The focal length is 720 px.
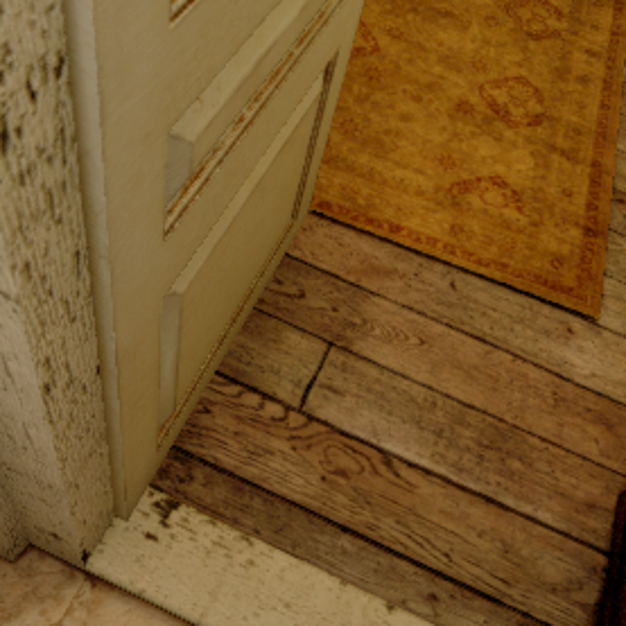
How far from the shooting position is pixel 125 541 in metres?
1.69

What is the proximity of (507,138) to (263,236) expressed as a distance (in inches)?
55.8

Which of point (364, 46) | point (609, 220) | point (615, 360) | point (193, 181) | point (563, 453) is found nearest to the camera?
point (193, 181)

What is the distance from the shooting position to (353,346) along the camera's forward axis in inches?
84.1

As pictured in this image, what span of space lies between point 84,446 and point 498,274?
1553 mm

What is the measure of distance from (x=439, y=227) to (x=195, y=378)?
1.07 m

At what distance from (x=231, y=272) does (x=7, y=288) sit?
86cm

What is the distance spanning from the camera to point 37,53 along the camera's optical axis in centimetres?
62

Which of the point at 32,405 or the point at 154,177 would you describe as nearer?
the point at 154,177

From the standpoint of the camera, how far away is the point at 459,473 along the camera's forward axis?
1.97 meters

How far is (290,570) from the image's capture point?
5.64 feet

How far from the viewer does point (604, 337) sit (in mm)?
2332

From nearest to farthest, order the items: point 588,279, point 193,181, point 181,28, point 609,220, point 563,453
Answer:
1. point 181,28
2. point 193,181
3. point 563,453
4. point 588,279
5. point 609,220

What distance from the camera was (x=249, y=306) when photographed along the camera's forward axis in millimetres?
2043

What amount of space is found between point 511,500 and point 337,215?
3.40 feet

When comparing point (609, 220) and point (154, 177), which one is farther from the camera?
point (609, 220)

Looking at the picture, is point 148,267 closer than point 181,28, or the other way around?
point 181,28

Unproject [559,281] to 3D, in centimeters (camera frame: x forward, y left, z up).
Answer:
(241, -82, 11)

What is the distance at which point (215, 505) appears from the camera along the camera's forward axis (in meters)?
1.80

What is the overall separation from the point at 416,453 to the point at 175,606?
29.0 inches

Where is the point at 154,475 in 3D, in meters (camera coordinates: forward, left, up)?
(1.82, 0.39, -0.40)

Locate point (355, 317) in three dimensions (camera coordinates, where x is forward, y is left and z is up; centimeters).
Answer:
(219, -13, -1)

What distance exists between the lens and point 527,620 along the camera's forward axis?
70.4 inches
